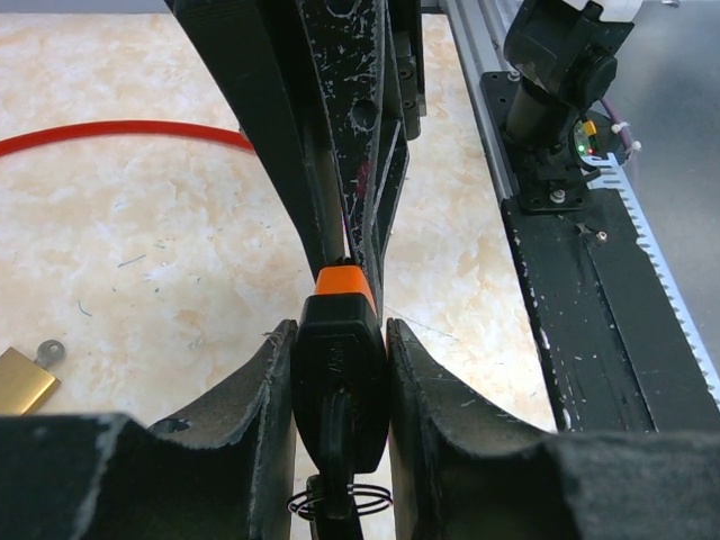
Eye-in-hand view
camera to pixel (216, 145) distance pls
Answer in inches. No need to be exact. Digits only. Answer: 19
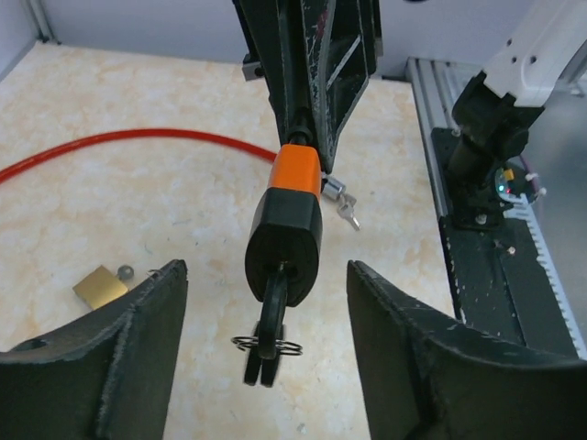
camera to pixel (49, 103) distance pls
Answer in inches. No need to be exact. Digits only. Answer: 24
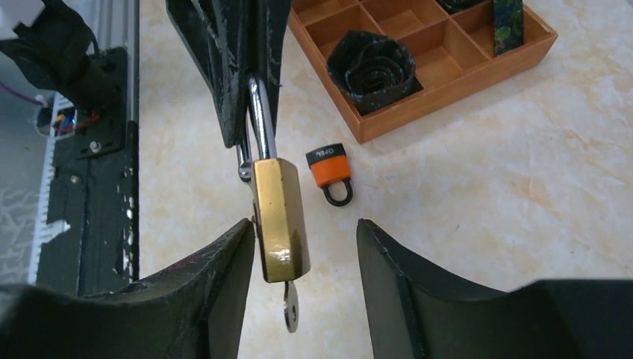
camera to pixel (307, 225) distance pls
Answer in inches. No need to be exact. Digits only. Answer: 15
